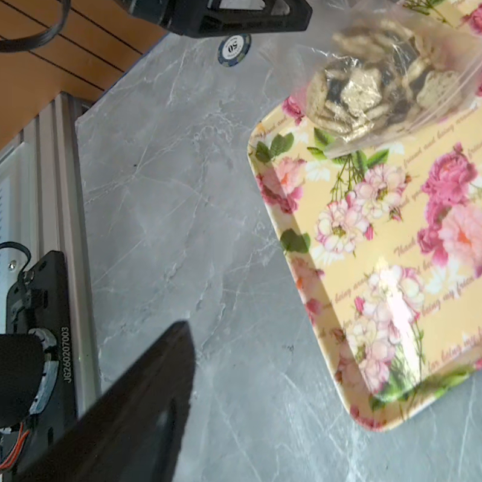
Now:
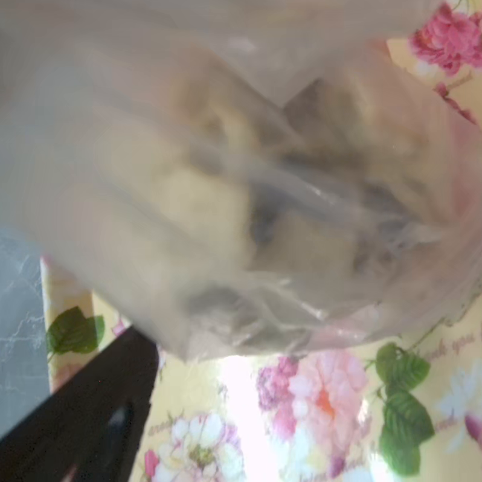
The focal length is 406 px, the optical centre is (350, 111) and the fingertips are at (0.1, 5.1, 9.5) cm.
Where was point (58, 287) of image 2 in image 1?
[278, 217]
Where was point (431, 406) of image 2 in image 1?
out of view
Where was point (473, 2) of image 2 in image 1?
out of view
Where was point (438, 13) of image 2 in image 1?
out of view
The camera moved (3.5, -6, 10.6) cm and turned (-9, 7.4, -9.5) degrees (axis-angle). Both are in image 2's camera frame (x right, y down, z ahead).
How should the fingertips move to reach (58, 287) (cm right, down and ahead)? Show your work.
In image 1: (278, 217)
Lens distortion: small
Without the rotation = (278, 217) rotated by (9, -7.4, 9.5) degrees = (214, 136)
Shift in x = 214 - 58 = 156 px
Pixels from centre = 214 - 350 = -136 px
Depth = (focal length * move right - pixels from centre * move ahead) / shift = (406 * 3.5 - (-136) * 10.6) / 156 = (1421 - (-1441.6)) / 156 = 2862.6 / 156 = 18.3 cm
Right of the camera: about -13.2 cm
Down from the camera: about 7.4 cm
Offset = (right, down, depth) - fingertips = (-13.2, 7.4, 18.3) - (0.1, 5.1, 9.5) = (-13.3, 2.3, 8.8) cm
Between the fingers? no
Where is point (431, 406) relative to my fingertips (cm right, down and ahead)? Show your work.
In image 1: out of view, so can't triangulate
Estimated depth: about 13.9 cm
Right of the camera: about 2.8 cm
Down from the camera: about 9.4 cm
Offset = (right, down, depth) - fingertips = (2.8, 9.4, 13.9) - (0.1, 5.1, 9.5) = (2.7, 4.3, 4.4) cm
Between the fingers? no
